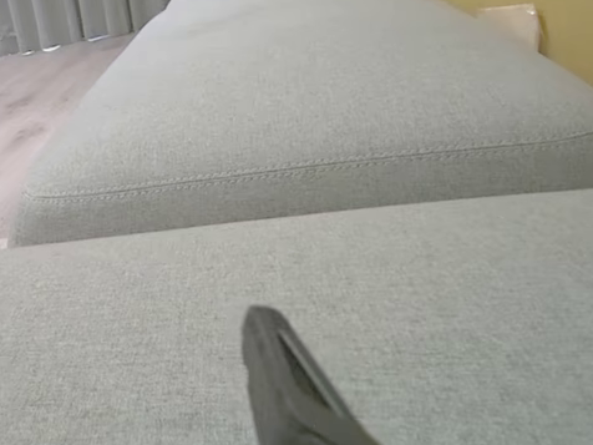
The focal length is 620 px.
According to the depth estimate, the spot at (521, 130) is 56.1 cm from the camera.
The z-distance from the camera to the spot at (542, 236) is 32.0 cm.
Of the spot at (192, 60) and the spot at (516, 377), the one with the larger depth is the spot at (192, 60).
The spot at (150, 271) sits 30.4 cm from the camera.
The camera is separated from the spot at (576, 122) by 57.1 cm.
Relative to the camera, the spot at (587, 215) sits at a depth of 34.1 cm.
